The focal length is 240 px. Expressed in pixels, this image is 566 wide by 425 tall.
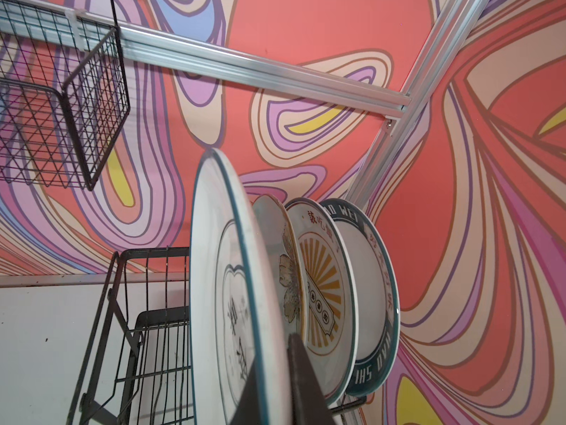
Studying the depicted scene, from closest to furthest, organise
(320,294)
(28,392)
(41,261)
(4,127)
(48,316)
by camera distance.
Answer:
1. (320,294)
2. (4,127)
3. (28,392)
4. (48,316)
5. (41,261)

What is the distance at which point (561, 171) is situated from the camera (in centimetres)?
23.7

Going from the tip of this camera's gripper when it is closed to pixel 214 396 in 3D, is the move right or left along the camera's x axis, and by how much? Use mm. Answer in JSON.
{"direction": "left", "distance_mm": 54}

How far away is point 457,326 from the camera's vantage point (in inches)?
12.70

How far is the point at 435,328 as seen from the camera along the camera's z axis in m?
0.353

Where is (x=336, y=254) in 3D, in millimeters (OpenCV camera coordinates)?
(52, 37, 231)

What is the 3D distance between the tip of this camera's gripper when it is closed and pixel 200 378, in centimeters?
13.8

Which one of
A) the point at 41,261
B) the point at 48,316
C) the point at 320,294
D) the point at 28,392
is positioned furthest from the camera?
the point at 41,261

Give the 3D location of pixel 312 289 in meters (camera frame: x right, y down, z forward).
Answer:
(0.033, 0.083, 0.274)

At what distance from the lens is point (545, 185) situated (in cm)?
24.8

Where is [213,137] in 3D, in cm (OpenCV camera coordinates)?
(-12.0, -11.9, 40.4)

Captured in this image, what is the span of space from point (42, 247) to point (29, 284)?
8.4 cm

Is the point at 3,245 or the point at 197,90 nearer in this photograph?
the point at 197,90

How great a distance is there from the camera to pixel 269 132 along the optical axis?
1.367ft

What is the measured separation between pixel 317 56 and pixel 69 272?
0.650 metres

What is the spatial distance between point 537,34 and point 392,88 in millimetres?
168

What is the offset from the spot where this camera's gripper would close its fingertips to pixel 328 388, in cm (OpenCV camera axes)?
(3.7, 9.5, 11.7)

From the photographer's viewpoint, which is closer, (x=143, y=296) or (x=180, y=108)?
(x=180, y=108)

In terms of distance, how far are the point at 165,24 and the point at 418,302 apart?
0.517 m

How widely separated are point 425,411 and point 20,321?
702 millimetres

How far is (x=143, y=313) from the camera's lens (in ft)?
1.393

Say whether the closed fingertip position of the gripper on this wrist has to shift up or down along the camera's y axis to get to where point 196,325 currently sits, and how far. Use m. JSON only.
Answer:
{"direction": "down", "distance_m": 0.041}

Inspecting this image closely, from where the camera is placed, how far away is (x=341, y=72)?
1.222 ft

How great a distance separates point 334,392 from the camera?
19.8cm

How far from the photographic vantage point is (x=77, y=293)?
1.592 feet

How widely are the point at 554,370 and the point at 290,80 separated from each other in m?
0.417

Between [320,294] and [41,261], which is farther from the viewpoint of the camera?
[41,261]
